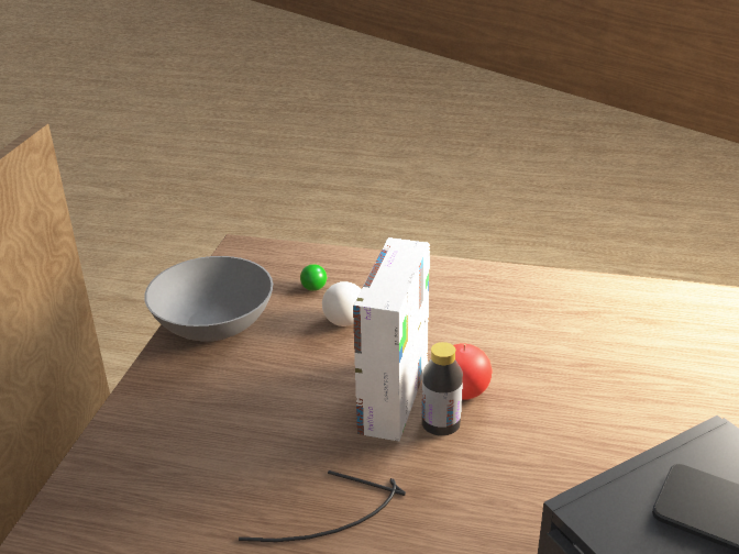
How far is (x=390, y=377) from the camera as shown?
108.0 centimetres

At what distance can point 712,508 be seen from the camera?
2.663 feet

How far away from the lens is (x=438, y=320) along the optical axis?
1.35 meters

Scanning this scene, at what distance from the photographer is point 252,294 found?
4.534 feet

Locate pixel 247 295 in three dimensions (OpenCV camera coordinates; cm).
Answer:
(-18.8, 2.8, 138.7)

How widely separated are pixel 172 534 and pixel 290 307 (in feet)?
1.51

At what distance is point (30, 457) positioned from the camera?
1621mm

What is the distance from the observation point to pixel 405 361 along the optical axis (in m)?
1.10

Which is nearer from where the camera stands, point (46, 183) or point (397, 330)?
point (397, 330)

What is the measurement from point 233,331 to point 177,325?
79mm

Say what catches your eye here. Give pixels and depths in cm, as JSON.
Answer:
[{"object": "bowl", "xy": [209, 297], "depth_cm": 140.0}, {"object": "bottle", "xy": [442, 391], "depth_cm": 110.2}, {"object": "ball", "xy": [340, 302], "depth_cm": 130.5}]

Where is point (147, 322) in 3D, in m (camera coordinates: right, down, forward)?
(-0.600, 0.124, 2.424)

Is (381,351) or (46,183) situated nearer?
(381,351)

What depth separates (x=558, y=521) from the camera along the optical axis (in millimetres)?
821

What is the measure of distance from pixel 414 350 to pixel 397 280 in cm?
11.5

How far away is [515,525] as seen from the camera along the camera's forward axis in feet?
3.33

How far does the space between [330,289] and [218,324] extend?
176mm
